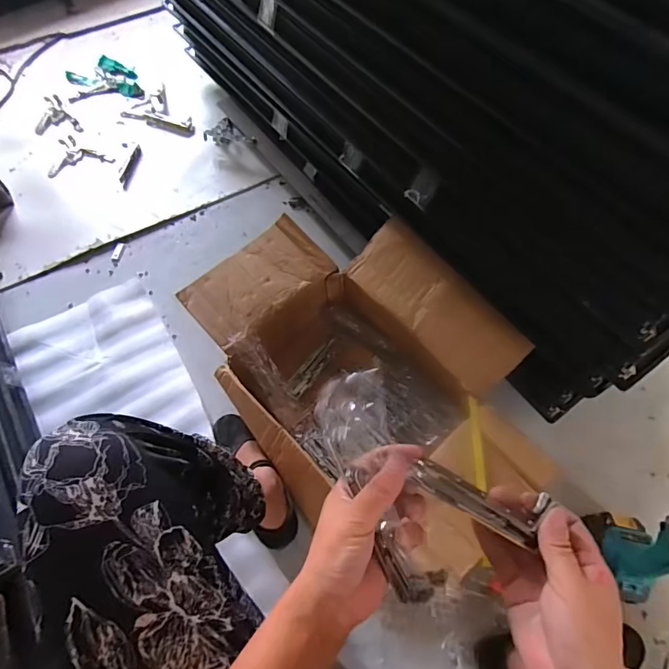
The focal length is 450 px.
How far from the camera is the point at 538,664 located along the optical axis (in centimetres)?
31.2

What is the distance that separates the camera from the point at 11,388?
0.742 m

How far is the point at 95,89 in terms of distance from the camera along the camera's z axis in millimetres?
1315

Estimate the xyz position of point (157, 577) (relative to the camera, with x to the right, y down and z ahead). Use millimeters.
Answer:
(-130, 179, 328)

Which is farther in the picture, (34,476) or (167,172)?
(167,172)

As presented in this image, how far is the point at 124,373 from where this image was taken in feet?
2.922

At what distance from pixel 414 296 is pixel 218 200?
0.607 metres

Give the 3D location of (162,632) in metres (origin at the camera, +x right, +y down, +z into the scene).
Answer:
(-0.123, 0.213, 0.318)

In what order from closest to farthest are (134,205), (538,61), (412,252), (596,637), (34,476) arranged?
(596,637) → (34,476) → (538,61) → (412,252) → (134,205)

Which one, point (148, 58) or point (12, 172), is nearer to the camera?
point (12, 172)

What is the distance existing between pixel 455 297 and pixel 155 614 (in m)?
0.613

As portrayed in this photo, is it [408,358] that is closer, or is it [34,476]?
[34,476]

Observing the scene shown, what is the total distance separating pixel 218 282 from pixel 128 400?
0.291 m

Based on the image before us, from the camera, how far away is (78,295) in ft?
3.237

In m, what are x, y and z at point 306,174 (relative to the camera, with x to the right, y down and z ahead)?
(-0.068, -0.385, 1.079)

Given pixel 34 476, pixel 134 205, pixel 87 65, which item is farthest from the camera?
pixel 87 65

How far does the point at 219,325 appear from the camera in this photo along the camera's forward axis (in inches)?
30.88

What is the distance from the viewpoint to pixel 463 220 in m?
0.653

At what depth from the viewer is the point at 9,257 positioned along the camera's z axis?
1043 millimetres

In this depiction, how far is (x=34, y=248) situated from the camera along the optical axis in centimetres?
104.0

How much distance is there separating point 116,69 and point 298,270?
3.413 feet

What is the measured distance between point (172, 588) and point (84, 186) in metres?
1.123

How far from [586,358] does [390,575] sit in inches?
15.87
